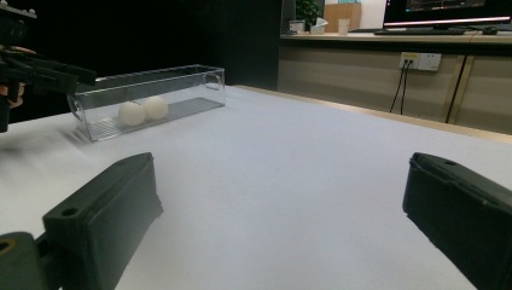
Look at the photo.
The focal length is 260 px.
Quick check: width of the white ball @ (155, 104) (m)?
I'd say 0.034 m.
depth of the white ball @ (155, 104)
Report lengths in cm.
I'd estimate 41.9 cm.
